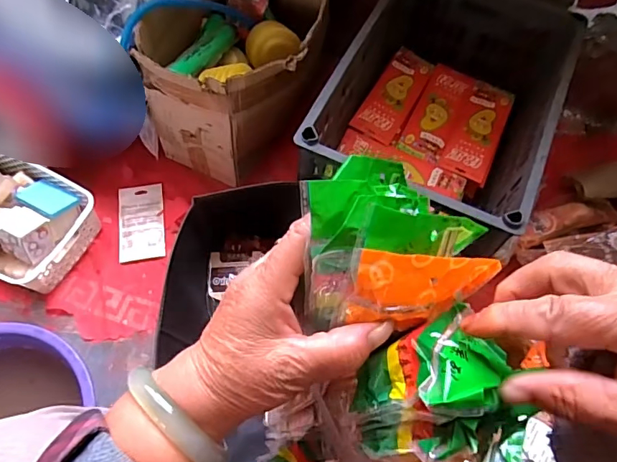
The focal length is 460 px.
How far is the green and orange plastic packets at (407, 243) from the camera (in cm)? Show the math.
Opposite edges: (305, 267), (501, 266)
Real size ≈ 10.6 cm
Size in the image = √((501 − 305)² + (267 − 266)²) = 196 px
Distance = focal length × real size ÷ size in the image = 460 × 10.6 ÷ 196 = 24.9 cm
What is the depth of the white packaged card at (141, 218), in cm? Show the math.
Opposite edges: (140, 185), (143, 260)
Real size ≈ 14.3 cm
Size in the image = √((143 − 140)² + (260 − 185)²) = 75 px
Distance = focal length × real size ÷ size in the image = 460 × 14.3 ÷ 75 = 87.7 cm
